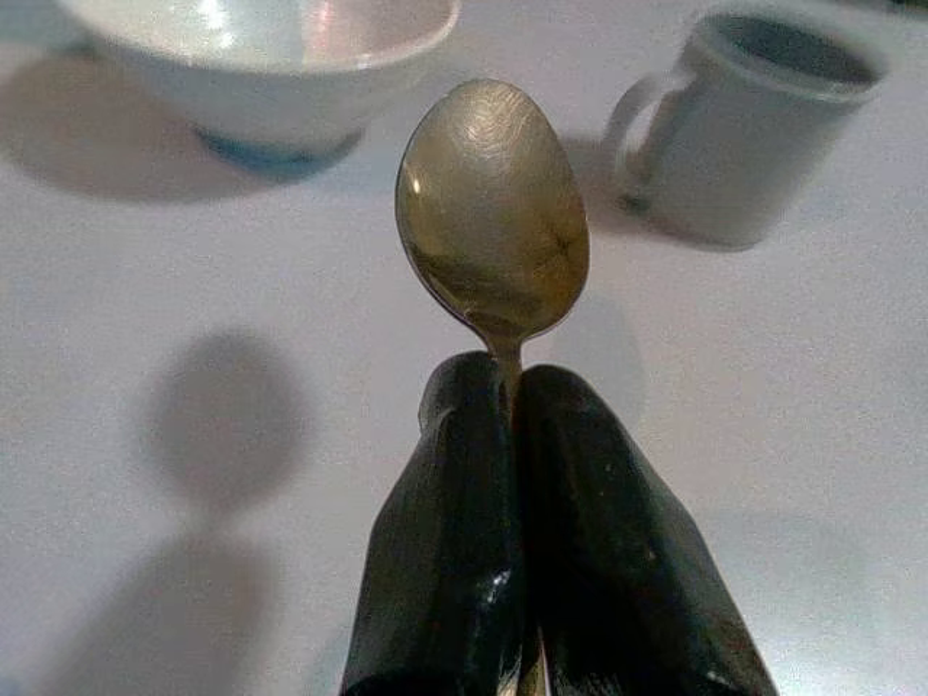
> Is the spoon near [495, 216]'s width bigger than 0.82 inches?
yep
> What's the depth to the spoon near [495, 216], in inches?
4.6
